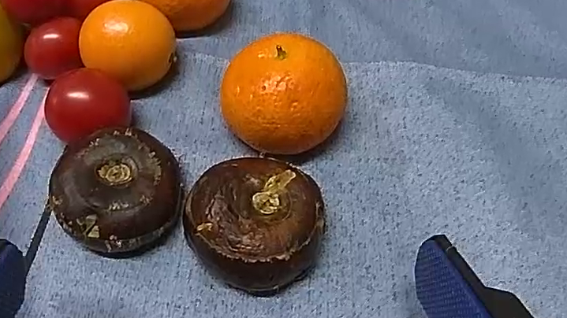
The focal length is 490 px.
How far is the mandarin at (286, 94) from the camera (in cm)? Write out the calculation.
Real span ≈ 4.4 cm
Edges: (218, 94), (348, 94)
Span in pixels = 348 - 218 = 130 px
Distance from the camera = focal length * real span / span in pixels = 490 * 4.4 / 130 = 16.6 cm
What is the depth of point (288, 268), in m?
0.130
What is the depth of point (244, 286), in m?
0.132
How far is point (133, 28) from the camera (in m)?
0.183
